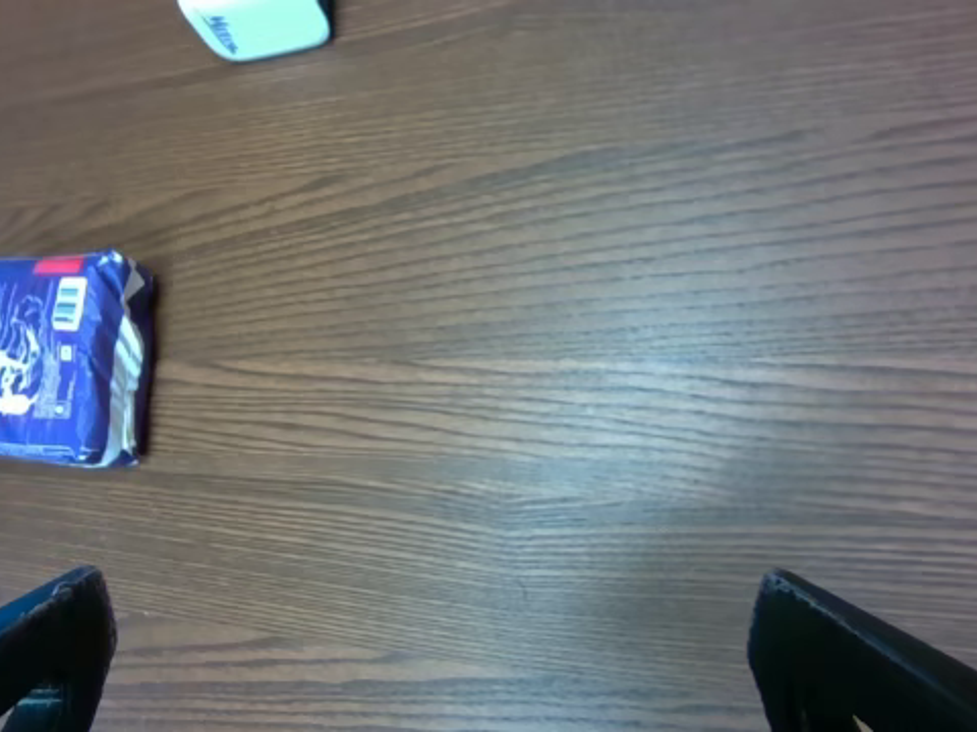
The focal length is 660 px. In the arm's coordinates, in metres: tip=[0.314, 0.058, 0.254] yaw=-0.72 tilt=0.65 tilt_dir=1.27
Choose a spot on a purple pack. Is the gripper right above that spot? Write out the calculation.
Purple pack: pixel (47, 395)
Going straight down, the gripper lands at: (579, 506)
Error right in the picture ~ -0.308 m
Error up in the picture ~ 0.062 m
Picture right, in the arm's axes = (cos(yaw), sin(yaw)) = (cos(-0.72), sin(-0.72)) = (0.752, -0.659)
Picture up, in the arm's axes = (-sin(yaw), cos(yaw)) = (0.659, 0.752)
Move = error right * picture right + error up * picture up = -0.308 * (0.752, -0.659) + 0.062 * (0.659, 0.752) = (-0.191, 0.250) m
New position = tip + move = (0.314, 0.058) + (-0.191, 0.250) = (0.123, 0.308) m
Distance to move = sqrt((-0.191)**2 + 0.250**2) = 0.315 m
Lined up (within 0.02 m)? 0.315 >= 0.02, so no
